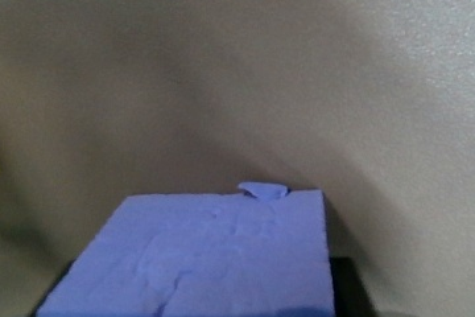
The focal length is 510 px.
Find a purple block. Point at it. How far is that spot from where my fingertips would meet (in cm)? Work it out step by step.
Where the fingertips would meet: at (212, 275), depth ≈ 16.4 cm
Purple block: at (197, 301), depth ≈ 10.2 cm
Ahead = object depth − fingertip depth = 10.2 − 16.4 = -6.2 cm
Right of the fingertips ≈ 0.1 cm
Down from the fingertips ≈ -1.7 cm
Distance = √(ahead² + right² + down²) = √((-6.2)² + 0.1² + (-1.7)²) = 6.4 cm
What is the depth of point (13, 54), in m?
0.158
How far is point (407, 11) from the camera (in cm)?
13.7
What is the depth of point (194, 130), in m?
0.153
